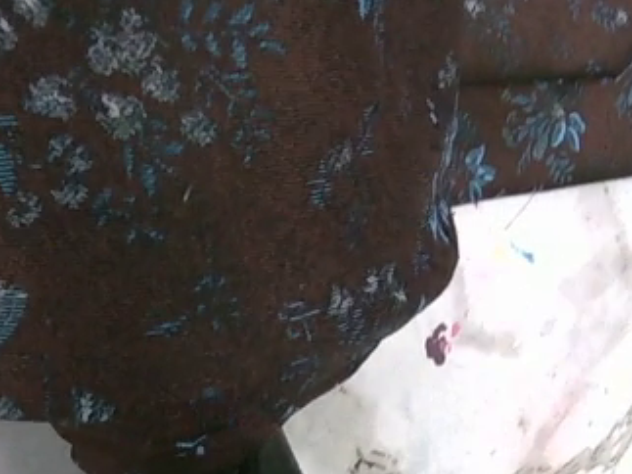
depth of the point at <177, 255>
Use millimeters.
76
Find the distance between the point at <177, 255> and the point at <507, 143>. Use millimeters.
127
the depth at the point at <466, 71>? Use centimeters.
17.3
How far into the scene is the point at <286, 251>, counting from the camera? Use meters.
0.081
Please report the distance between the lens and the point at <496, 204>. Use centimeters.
19.3
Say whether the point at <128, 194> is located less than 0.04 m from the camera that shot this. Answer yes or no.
no
